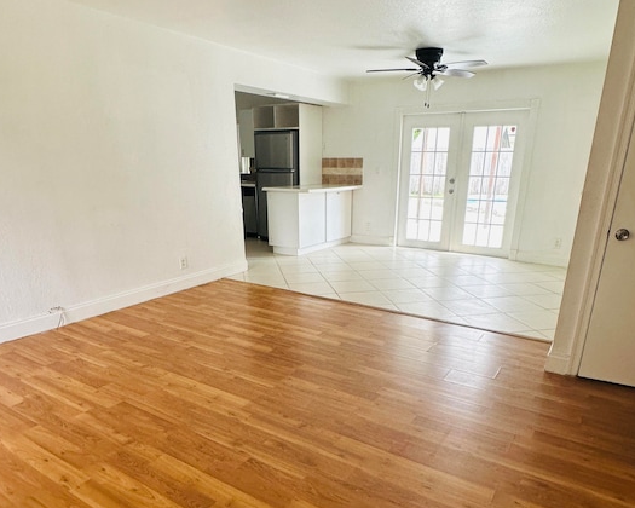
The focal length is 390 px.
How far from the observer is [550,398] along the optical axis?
210cm

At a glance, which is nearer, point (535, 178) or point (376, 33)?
point (376, 33)

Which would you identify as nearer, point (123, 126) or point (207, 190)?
point (123, 126)

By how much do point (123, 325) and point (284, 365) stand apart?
1.45 metres

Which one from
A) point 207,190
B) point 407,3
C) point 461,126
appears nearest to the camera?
point 407,3

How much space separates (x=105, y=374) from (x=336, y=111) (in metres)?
4.83

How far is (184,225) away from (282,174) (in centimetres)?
238

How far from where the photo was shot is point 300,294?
3771mm

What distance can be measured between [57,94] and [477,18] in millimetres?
3130

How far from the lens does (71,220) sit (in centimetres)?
303

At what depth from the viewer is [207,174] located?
13.1 ft

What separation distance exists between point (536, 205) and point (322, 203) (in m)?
2.75

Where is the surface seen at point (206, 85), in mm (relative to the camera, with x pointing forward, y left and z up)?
(3775, 1069, 1627)

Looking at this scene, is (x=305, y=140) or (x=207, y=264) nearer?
(x=207, y=264)

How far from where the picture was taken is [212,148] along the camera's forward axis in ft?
13.1

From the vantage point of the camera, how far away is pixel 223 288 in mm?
3956

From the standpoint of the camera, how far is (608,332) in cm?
219

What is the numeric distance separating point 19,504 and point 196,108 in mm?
3233

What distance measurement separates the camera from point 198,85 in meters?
3.71

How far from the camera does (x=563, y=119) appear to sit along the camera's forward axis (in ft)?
14.5

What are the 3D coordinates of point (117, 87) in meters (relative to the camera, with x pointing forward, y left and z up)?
(3.15, 1.59, 1.33)

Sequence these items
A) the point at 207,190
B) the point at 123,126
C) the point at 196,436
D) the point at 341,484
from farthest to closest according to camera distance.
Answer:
the point at 207,190, the point at 123,126, the point at 196,436, the point at 341,484

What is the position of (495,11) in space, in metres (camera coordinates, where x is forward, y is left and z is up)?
(2.74, -1.28, 1.75)
